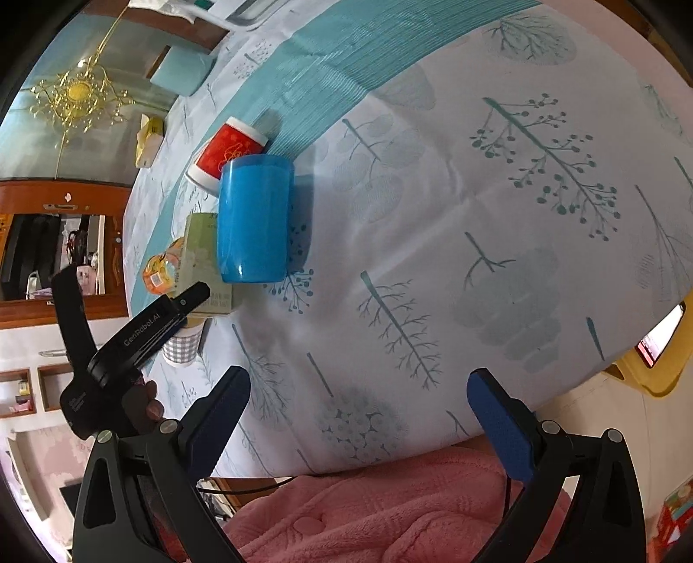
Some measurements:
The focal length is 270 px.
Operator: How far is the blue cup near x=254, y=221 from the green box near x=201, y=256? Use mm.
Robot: About 94 mm.
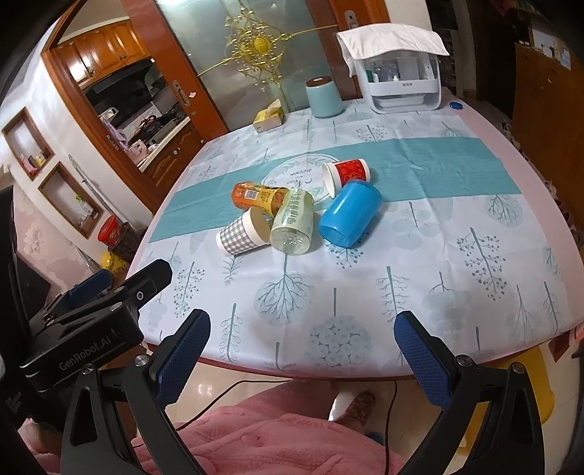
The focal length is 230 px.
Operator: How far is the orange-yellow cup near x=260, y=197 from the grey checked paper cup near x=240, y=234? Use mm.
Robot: About 90 mm.
